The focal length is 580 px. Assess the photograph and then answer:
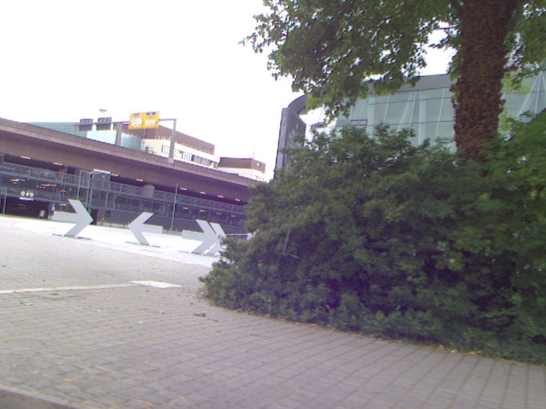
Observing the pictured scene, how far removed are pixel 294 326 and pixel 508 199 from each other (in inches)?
202

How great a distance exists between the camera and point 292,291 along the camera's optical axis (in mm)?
9926

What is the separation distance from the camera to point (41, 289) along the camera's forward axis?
946 cm

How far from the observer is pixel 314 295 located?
9.48 meters

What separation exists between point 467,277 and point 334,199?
2558 mm

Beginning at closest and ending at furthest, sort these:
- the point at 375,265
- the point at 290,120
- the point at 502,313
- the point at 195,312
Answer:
the point at 195,312, the point at 375,265, the point at 502,313, the point at 290,120

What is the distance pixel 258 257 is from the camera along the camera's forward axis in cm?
1084

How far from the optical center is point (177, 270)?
1649cm

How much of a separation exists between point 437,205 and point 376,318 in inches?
80.0

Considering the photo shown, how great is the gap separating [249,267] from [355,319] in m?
2.48

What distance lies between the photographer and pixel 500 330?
10.4 meters

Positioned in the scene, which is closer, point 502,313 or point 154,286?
point 502,313

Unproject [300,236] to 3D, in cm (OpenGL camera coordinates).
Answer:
(46, -55, -1039)

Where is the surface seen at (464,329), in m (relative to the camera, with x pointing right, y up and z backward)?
(3.04, -1.94, -9.54)

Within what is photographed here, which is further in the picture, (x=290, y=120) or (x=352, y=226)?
(x=290, y=120)

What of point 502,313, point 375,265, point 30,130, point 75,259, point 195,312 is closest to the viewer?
point 195,312

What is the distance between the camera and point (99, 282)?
11.4 metres

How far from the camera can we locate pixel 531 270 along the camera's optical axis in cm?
1046

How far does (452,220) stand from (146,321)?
227 inches

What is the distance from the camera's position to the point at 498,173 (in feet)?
35.6

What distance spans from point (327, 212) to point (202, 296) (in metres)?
3.12

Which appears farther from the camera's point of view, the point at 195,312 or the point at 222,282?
the point at 222,282

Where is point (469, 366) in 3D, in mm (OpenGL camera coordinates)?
(2438, -1964, -7402)
